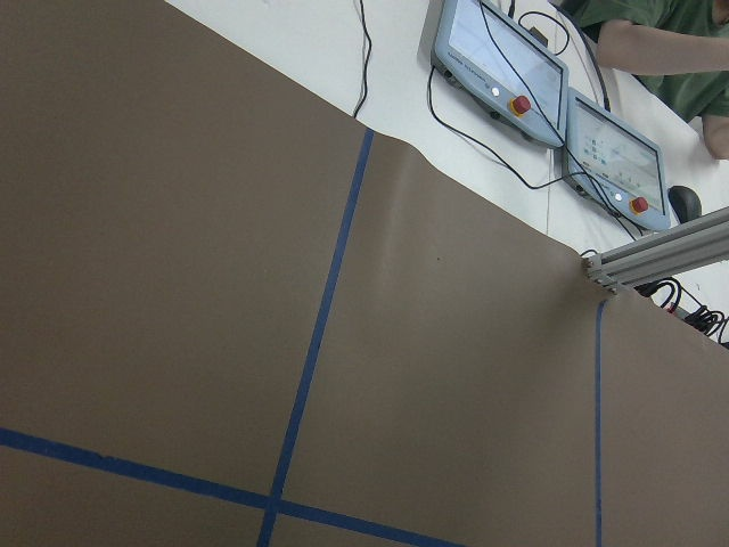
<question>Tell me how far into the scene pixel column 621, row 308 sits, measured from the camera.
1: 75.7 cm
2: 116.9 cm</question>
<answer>1: 75.7 cm</answer>
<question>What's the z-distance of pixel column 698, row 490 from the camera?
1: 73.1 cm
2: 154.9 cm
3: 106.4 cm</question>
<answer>1: 73.1 cm</answer>
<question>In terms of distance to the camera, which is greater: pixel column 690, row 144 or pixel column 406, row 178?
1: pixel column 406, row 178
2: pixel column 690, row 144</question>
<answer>2: pixel column 690, row 144</answer>
